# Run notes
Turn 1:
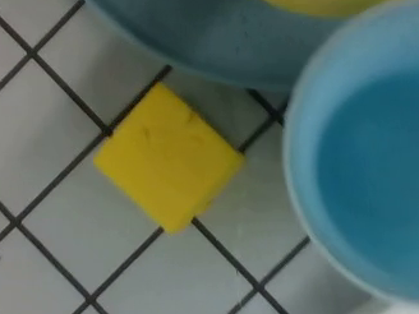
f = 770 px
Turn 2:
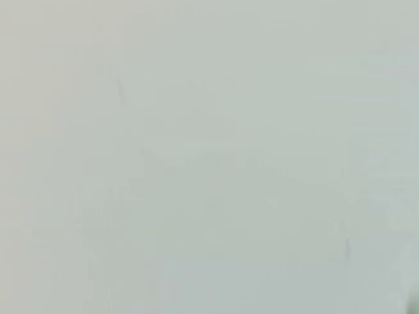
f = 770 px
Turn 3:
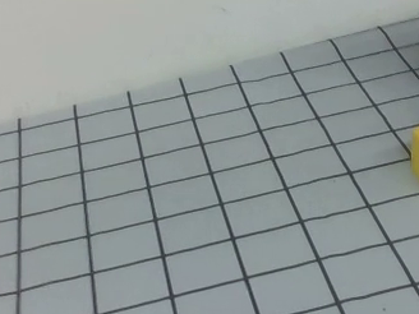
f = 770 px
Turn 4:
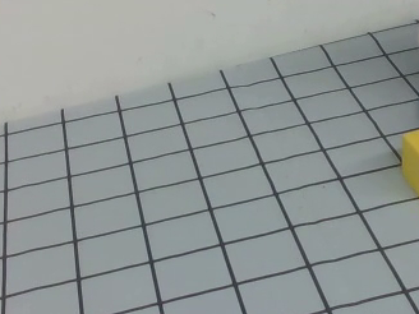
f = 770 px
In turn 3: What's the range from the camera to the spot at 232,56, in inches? 28.9
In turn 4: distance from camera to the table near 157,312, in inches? 18.8
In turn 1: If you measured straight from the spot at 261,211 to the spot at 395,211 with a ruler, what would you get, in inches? 2.0
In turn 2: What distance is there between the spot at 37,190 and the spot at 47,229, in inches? 1.2
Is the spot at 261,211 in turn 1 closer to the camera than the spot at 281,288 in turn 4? Yes
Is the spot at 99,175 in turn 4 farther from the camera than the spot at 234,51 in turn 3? No
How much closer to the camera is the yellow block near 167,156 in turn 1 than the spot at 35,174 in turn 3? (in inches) 14.2
